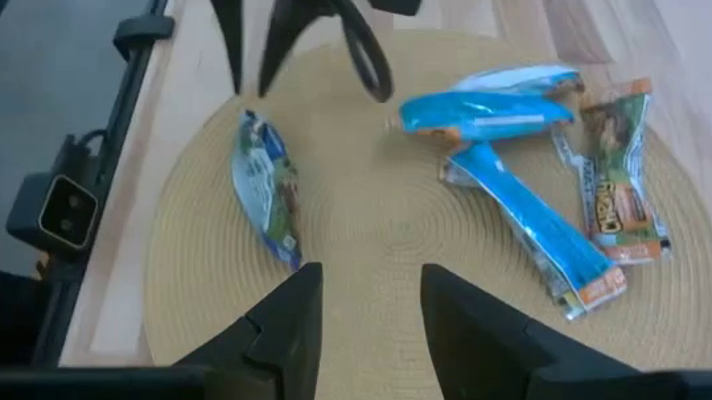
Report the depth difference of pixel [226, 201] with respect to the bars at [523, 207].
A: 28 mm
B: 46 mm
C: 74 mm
B: 46 mm
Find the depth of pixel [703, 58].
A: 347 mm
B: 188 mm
A: 347 mm
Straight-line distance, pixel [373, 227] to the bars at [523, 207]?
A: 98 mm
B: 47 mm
A: 98 mm
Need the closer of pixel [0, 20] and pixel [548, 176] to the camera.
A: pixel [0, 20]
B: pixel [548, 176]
B: pixel [548, 176]
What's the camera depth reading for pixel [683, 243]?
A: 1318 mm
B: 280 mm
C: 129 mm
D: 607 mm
B: 280 mm
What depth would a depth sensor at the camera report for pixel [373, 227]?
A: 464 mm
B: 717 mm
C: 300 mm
C: 300 mm
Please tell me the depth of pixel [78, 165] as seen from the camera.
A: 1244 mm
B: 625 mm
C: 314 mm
C: 314 mm
